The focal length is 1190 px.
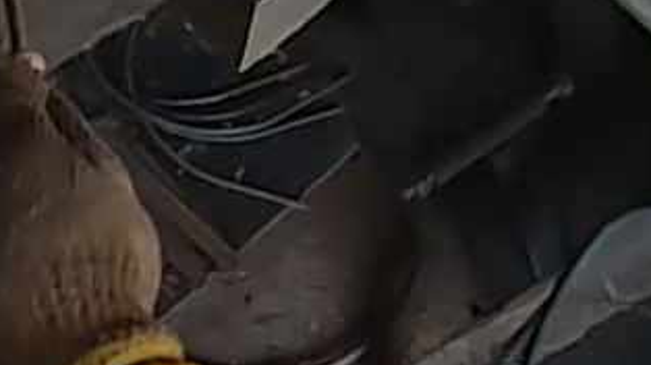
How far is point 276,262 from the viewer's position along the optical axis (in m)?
1.38

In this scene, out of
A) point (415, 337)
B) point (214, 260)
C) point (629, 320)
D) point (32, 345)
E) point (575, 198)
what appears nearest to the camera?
point (32, 345)

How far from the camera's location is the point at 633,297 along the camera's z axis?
1122 millimetres

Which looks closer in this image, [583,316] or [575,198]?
[583,316]

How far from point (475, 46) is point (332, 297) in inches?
16.86

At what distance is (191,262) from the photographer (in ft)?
3.23

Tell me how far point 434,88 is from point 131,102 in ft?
0.92

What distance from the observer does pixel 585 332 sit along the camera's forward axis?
1170mm

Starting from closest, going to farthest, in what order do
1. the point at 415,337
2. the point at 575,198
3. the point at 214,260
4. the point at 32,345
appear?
the point at 32,345, the point at 214,260, the point at 575,198, the point at 415,337

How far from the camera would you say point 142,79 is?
1019mm

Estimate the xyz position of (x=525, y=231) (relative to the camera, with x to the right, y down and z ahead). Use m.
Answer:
(0.212, 0.051, 1.323)

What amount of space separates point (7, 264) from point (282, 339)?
1062mm

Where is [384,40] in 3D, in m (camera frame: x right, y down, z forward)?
(0.055, -0.132, 1.116)

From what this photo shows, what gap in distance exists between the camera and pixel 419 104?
1112 mm

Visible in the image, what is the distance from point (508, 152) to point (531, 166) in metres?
0.03

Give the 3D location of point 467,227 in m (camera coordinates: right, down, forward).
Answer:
(0.155, 0.048, 1.360)

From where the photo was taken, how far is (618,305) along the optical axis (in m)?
1.13

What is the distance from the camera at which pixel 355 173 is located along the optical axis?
1393 millimetres

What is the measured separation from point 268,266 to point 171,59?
413 millimetres

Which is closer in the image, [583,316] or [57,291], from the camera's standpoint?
[57,291]

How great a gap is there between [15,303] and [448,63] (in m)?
0.81

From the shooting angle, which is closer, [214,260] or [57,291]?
[57,291]

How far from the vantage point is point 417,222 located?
140.6 centimetres
